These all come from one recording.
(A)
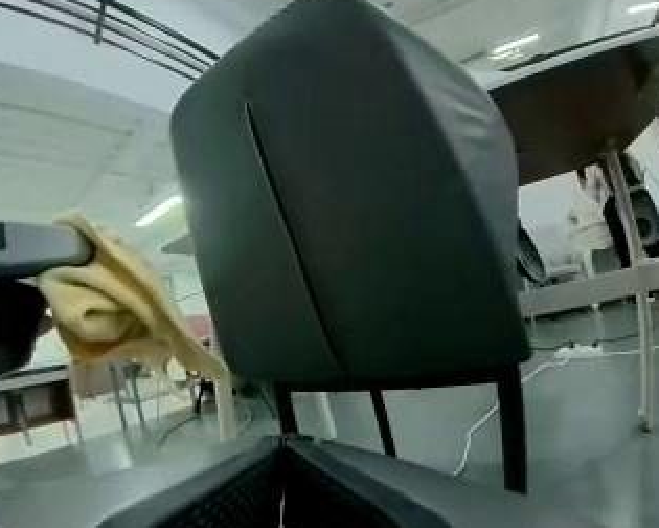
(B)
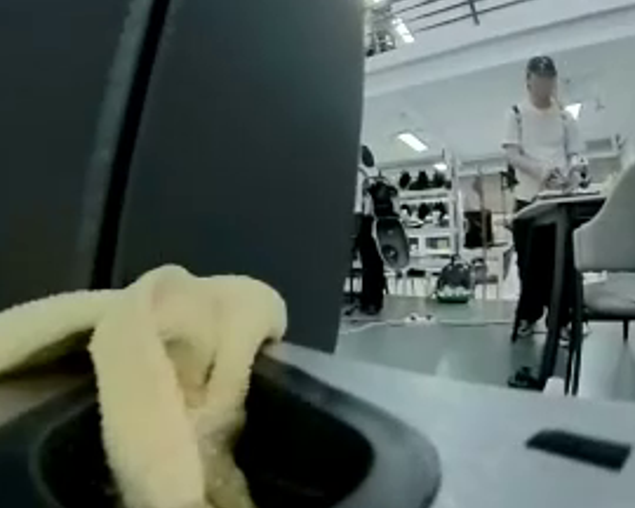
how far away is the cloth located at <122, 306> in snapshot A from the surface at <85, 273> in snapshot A approx. 3.7 cm
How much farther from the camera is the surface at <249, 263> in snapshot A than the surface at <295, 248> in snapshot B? 17.9 cm
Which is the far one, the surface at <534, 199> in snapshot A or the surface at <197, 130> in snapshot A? the surface at <534, 199> in snapshot A
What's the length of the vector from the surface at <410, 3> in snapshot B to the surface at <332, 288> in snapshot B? approx. 534.3 cm
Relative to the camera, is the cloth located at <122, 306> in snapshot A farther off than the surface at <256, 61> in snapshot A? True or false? false
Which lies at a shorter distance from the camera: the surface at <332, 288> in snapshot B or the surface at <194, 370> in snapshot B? the surface at <194, 370> in snapshot B
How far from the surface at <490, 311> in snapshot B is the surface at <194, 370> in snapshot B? approx. 361.1 cm
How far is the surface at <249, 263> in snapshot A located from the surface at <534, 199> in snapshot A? approx. 370.3 cm
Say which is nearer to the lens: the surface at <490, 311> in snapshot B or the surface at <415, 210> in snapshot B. the surface at <490, 311> in snapshot B
